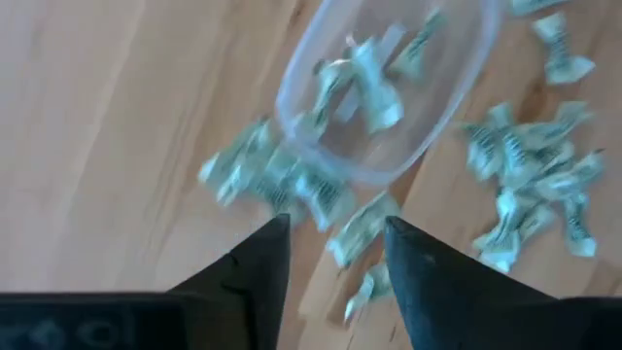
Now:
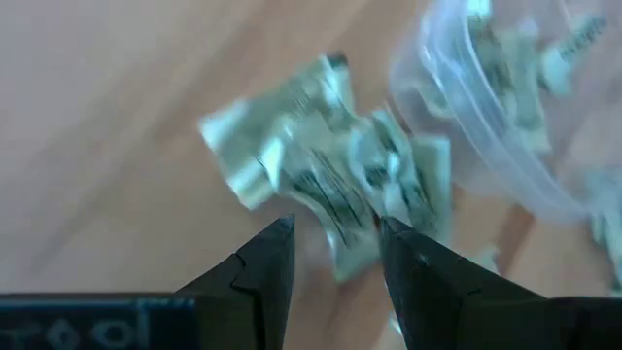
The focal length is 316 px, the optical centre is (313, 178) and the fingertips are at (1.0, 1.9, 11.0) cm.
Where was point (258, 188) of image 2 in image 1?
[228, 195]
